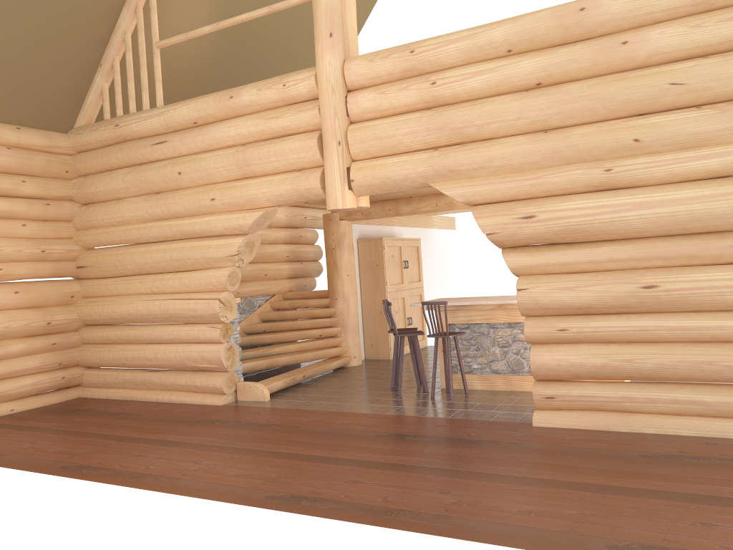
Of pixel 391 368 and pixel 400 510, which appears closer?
pixel 400 510

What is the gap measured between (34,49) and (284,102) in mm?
3972

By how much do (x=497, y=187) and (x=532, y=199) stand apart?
1.33ft

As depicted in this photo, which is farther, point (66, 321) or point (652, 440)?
point (66, 321)

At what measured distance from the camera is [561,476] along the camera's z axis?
525 cm

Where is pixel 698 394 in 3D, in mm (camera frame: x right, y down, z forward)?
(3235, 1167, 6177)

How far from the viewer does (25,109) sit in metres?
9.80

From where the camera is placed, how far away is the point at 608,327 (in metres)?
6.54

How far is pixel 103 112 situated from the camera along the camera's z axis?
10382 mm

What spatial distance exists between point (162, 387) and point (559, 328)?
6.10 metres

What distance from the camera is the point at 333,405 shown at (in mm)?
8589

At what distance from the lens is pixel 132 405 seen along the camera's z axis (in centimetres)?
953

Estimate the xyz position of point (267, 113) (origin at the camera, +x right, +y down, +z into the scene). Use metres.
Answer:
(-1.36, -2.21, 8.68)

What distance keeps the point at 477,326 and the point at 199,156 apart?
471 centimetres

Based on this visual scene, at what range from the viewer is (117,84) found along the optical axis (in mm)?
10206

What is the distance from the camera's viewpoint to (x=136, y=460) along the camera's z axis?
6584 millimetres

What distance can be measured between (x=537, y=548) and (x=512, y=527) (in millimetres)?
351

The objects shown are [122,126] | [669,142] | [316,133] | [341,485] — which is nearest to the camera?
[341,485]

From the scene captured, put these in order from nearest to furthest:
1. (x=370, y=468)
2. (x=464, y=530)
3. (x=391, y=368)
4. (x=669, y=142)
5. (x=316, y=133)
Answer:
(x=464, y=530), (x=370, y=468), (x=669, y=142), (x=316, y=133), (x=391, y=368)

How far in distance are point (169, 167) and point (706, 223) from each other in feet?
23.4

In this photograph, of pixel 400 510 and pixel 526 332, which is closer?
pixel 400 510

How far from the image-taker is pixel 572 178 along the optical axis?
6693 mm

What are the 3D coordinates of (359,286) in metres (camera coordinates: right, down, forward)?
(-0.14, 0.22, 12.76)
